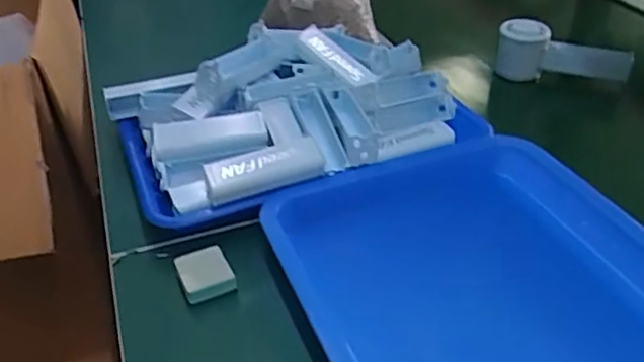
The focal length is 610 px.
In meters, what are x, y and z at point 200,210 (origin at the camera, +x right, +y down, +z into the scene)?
(-0.103, 0.025, 0.522)

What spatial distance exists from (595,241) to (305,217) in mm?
240

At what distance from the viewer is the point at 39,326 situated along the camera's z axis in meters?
0.753

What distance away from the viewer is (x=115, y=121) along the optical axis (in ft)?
2.156

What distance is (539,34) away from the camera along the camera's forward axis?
74.1 cm

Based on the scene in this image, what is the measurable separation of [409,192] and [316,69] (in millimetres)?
187

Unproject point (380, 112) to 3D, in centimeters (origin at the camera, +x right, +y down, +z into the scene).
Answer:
(5.8, -6.8, 60.7)

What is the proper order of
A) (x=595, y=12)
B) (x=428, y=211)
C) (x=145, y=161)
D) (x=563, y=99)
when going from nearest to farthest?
(x=428, y=211) → (x=145, y=161) → (x=563, y=99) → (x=595, y=12)

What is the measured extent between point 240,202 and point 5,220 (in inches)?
8.35

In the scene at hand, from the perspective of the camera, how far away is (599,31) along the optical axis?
1.128 meters

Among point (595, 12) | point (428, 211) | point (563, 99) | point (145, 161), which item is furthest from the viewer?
point (595, 12)

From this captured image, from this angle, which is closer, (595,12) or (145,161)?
(145,161)

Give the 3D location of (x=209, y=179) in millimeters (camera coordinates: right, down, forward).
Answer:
(-96, -1, 520)

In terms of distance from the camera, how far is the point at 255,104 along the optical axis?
24.35 inches

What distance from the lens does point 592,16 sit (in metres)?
1.085

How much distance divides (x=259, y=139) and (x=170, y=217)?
125 mm

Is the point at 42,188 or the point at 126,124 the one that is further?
the point at 126,124

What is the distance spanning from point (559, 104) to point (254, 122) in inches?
16.87

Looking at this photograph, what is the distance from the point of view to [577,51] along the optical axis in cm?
74.5

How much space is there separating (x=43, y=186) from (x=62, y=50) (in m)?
0.323

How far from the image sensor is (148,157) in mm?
614

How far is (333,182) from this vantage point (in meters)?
0.541
